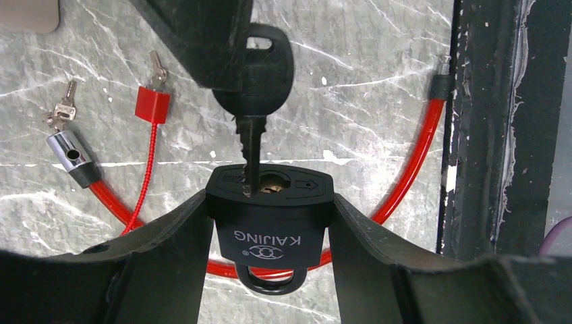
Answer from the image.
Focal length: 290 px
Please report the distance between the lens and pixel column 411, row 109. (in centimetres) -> 31.5 centimetres
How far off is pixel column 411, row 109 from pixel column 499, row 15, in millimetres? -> 129 millimetres
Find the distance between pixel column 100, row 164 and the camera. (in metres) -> 0.318 metres
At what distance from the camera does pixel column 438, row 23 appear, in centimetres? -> 30.1 centimetres
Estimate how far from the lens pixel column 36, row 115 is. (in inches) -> 12.1 inches
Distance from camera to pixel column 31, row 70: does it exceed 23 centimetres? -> yes
